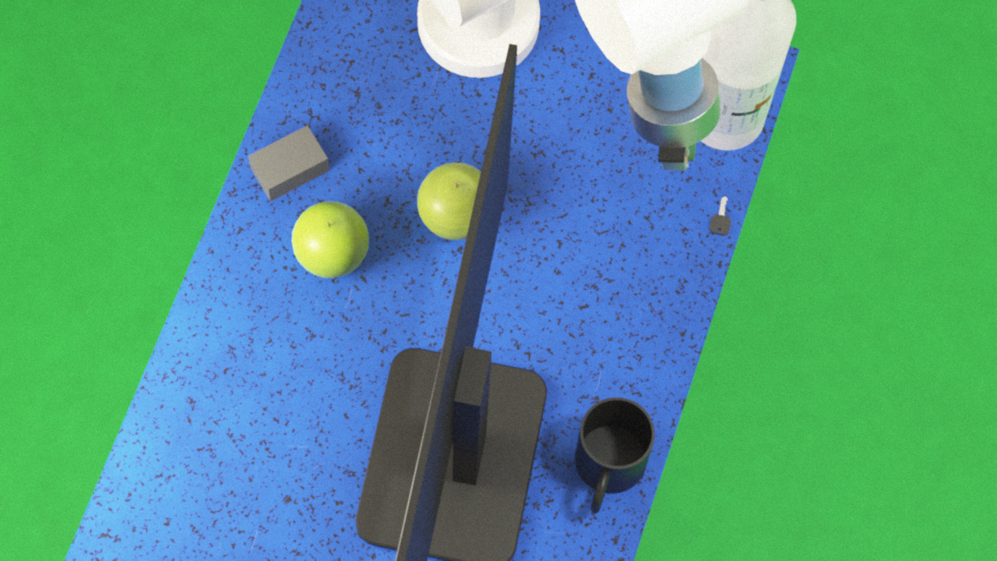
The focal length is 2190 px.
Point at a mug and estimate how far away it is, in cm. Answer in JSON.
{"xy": [614, 446], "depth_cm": 231.2}
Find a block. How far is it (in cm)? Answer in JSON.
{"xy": [289, 163], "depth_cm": 238.8}
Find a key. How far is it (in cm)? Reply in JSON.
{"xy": [720, 220], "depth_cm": 240.9}
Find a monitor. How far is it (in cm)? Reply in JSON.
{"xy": [457, 411], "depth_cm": 206.2}
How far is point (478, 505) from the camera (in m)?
2.279
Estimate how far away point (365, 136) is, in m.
2.439
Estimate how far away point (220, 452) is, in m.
2.303
